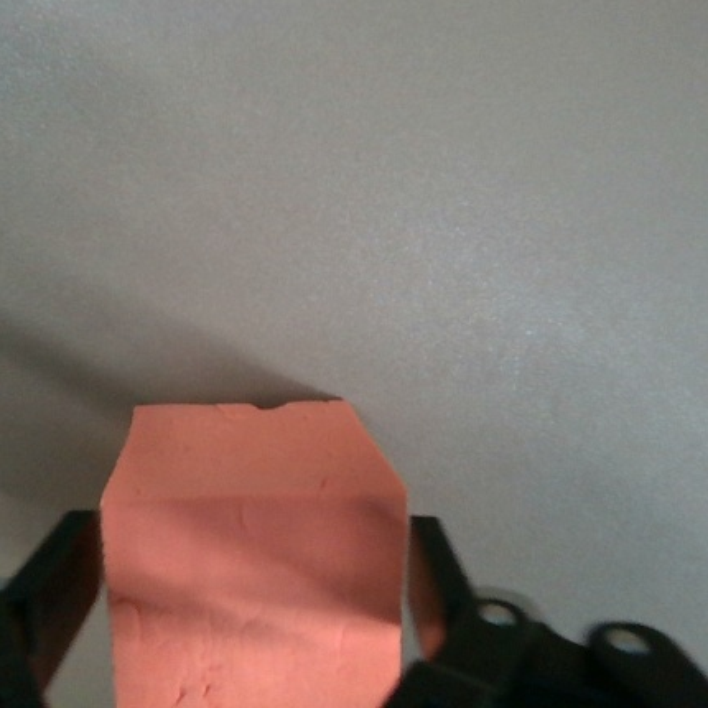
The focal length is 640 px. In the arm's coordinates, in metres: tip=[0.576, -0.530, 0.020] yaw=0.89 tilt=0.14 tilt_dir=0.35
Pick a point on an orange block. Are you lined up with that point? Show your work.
Orange block: pixel (252, 550)
Where the gripper would land: (253, 561)
Error right in the picture ≈ -0.002 m
Error up in the picture ≈ 0.023 m
Picture right, in the arm's axes = (cos(yaw), sin(yaw)) = (cos(0.89), sin(0.89)) = (0.629, 0.777)
Picture up, in the arm's axes = (-sin(yaw), cos(yaw)) = (-0.777, 0.629)
Move = error right * picture right + error up * picture up = -0.002 * (0.629, 0.777) + 0.023 * (-0.777, 0.629) = (-0.019, 0.013) m
New position = tip + move = (0.576, -0.530) + (-0.019, 0.013) = (0.557, -0.517) m
Length of the move = sqrt((-0.019)^2 + 0.013^2) = 0.023 m
Lined up (within 0.02 m)? 0.023 >= 0.02, so no
